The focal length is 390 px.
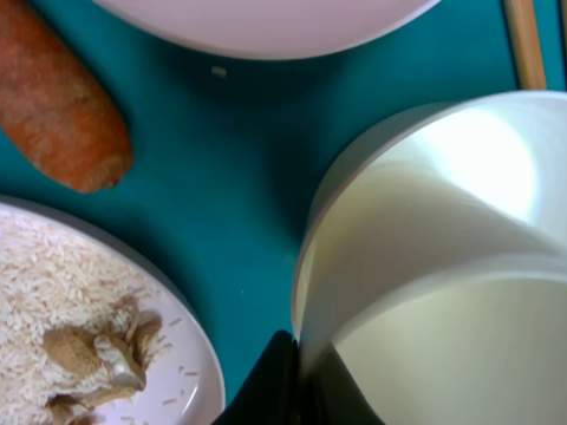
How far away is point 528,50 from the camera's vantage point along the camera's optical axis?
0.126 meters

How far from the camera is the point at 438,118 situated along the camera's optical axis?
0.129 meters

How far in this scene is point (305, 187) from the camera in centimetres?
14.6

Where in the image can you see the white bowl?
[489,236]

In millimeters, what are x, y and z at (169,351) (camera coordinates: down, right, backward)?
(58, -47, -162)

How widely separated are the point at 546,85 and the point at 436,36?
0.047 metres

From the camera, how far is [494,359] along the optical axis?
0.111m

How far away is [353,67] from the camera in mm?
129

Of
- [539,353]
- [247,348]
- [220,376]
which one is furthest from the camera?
[247,348]

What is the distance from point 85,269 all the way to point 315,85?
10.7 centimetres

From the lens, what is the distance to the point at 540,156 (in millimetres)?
132

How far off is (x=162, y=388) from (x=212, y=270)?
0.063 m

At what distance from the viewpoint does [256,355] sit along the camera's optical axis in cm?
18.1

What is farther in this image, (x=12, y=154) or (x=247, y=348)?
(x=247, y=348)

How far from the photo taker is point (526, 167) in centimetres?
13.7

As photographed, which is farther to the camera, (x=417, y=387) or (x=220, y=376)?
(x=220, y=376)

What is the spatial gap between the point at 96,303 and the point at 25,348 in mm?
33

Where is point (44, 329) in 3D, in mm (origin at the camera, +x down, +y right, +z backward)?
(46, -93, -152)
